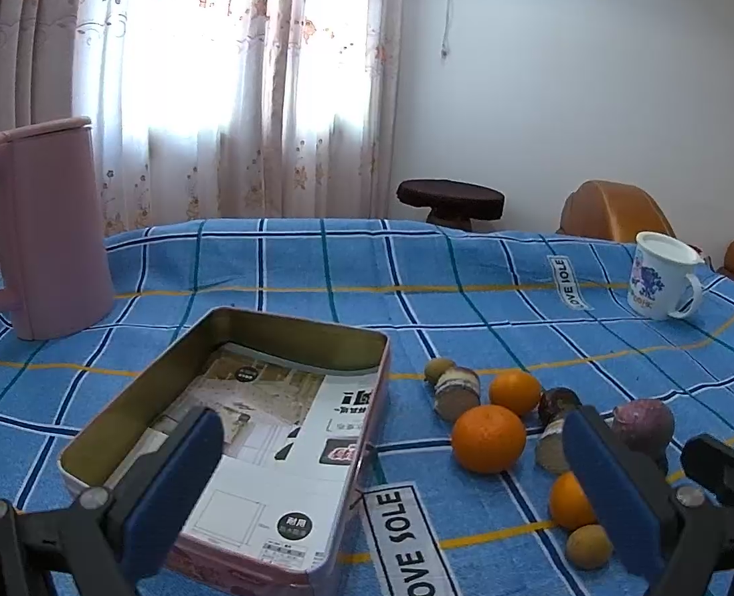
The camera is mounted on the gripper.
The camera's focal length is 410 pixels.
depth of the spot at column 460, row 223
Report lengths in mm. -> 2190 millimetres
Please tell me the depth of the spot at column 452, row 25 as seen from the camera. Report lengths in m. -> 2.171 metres
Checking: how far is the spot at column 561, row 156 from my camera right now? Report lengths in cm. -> 224.8 centimetres
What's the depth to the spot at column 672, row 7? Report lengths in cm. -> 153.8 centimetres
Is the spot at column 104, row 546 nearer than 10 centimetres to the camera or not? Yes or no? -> yes
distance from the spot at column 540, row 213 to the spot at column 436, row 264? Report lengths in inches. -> 88.2 inches
